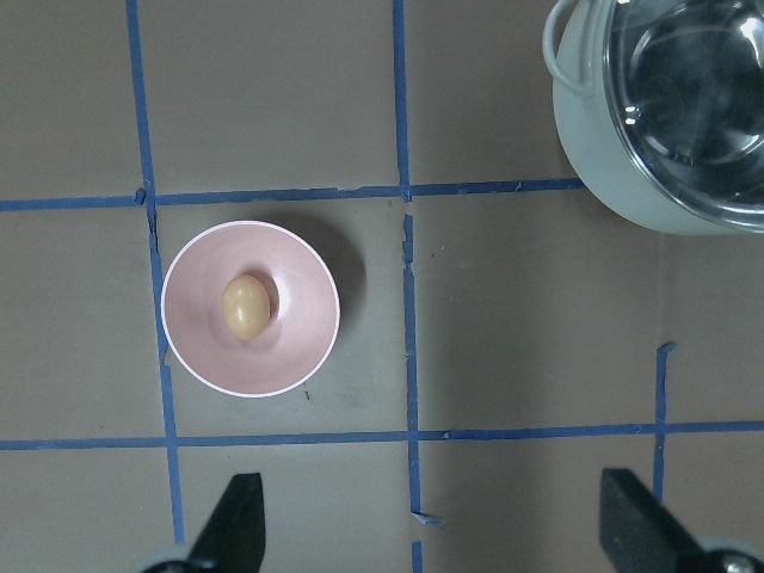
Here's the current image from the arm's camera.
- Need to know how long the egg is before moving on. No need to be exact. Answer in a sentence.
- I'd say 2 inches.
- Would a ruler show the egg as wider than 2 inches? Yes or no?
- no
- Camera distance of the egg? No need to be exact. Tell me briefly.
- 19 inches or so.
